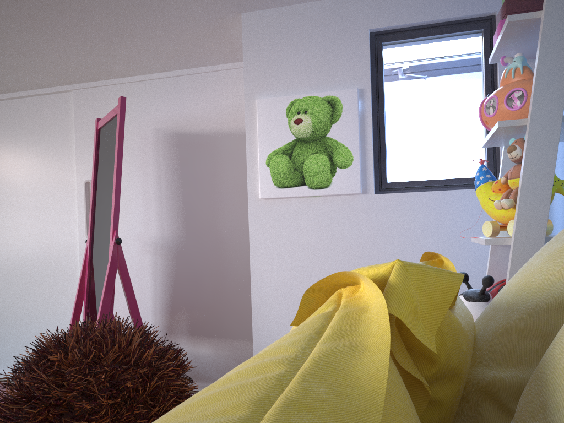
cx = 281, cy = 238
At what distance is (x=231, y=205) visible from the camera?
103 inches

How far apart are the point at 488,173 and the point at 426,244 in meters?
0.55

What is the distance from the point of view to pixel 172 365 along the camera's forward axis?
0.46 m

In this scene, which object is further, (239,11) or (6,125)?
(6,125)

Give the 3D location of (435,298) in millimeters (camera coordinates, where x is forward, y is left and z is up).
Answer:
(422, -133, -52)

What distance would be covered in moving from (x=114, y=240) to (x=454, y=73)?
160 centimetres

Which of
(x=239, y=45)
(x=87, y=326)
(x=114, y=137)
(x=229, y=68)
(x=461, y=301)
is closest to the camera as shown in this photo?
(x=87, y=326)

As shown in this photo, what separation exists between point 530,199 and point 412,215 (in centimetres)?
78

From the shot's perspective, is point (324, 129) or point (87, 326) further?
point (324, 129)

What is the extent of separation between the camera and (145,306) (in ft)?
9.06

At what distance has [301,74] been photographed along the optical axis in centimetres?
212

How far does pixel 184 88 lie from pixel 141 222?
78cm

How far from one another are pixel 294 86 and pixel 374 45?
38 centimetres

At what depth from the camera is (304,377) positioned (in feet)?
0.95

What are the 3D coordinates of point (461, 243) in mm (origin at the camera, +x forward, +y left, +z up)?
(1960, -720, -22)

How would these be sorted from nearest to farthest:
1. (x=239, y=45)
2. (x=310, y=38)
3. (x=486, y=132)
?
(x=486, y=132) → (x=310, y=38) → (x=239, y=45)

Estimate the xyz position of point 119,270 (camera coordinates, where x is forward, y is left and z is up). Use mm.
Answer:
(2125, 707, -141)

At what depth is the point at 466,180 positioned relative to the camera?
1.98 m

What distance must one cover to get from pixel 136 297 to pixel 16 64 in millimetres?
1429

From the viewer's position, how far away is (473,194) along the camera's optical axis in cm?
194

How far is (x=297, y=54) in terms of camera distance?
212 cm

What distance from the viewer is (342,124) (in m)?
2.06

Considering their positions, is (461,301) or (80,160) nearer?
(461,301)
